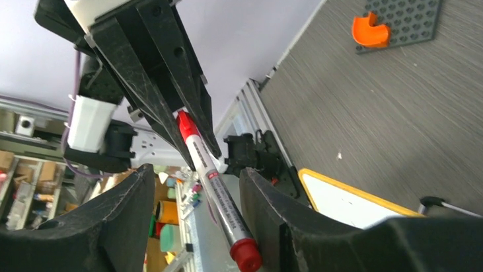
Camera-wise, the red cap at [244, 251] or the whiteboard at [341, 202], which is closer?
The red cap.
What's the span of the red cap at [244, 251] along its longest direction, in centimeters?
1.2 centimeters.
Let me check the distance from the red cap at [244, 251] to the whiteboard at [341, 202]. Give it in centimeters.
26.9 centimeters.
